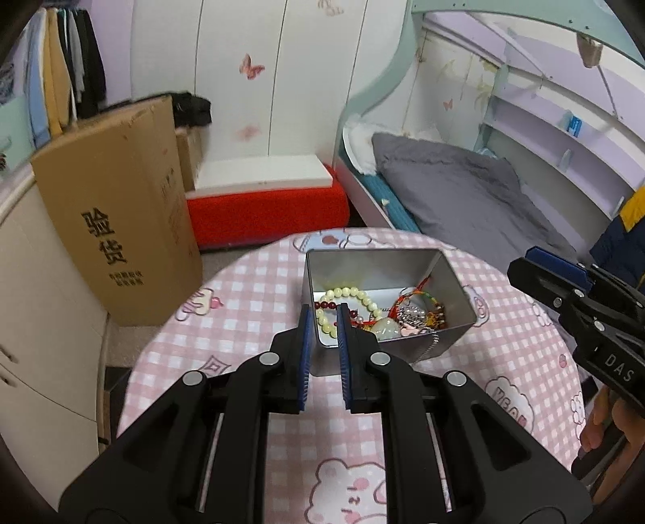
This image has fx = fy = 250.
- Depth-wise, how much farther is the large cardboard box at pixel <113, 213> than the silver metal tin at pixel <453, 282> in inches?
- 11.3 in
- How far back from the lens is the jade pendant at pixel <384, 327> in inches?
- 8.8 in
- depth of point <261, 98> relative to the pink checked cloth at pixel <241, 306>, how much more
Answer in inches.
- 31.5 in
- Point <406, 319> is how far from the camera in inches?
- 9.5 in
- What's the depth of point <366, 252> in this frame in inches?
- 9.0 in
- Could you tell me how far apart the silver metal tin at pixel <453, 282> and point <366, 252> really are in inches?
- 3.6 in
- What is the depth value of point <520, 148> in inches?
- 48.1 in
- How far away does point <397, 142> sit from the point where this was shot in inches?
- 43.6 in
